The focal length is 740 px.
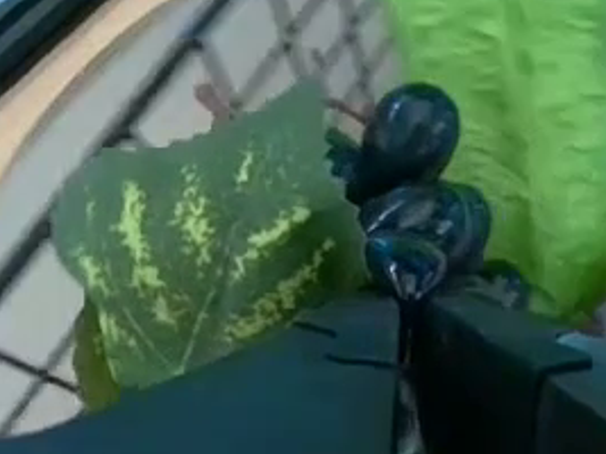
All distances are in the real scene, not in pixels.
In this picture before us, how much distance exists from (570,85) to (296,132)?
0.107 meters

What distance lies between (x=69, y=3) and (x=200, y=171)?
0.241 m

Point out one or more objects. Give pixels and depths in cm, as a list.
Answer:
- green leaf (207, 241): 9.1 cm

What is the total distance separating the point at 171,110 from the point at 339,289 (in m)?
0.210

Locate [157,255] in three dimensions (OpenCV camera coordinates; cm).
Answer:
(-1.8, 0.3, 9.4)

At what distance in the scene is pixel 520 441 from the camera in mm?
65

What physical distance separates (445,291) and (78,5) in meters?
0.254

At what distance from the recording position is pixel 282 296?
92mm

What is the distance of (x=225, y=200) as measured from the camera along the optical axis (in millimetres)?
90

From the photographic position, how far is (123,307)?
0.316 feet

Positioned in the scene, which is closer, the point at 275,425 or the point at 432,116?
the point at 275,425

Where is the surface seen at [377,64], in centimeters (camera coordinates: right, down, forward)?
(3.1, -6.7, 30.1)

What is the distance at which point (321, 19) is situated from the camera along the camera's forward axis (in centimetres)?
30.8

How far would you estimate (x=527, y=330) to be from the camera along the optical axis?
0.075 metres

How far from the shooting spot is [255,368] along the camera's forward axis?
2.40 inches

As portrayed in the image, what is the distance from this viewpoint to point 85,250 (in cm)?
9.9

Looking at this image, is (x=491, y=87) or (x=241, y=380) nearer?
(x=241, y=380)

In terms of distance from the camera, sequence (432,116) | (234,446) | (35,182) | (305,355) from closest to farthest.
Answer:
1. (234,446)
2. (305,355)
3. (432,116)
4. (35,182)
